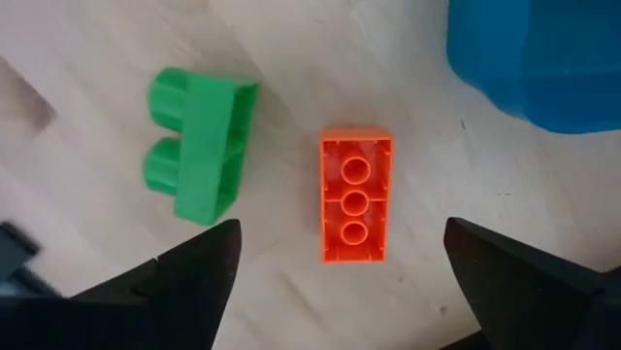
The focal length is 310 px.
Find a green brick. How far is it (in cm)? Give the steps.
Position in the image: (199, 146)
Endpoints: (182, 218), (206, 74)
Apparent span = √((206 - 182)² + (218 - 74)²) = 146 px
Physical span ≈ 6.5 cm
Distance = focal length × physical span / apparent span = 310 × 6.5 / 146 = 13.8 cm
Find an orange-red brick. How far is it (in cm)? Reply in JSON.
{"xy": [354, 197], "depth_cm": 15.3}
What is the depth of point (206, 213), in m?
0.141
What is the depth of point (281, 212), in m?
0.178
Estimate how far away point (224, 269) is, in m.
0.090
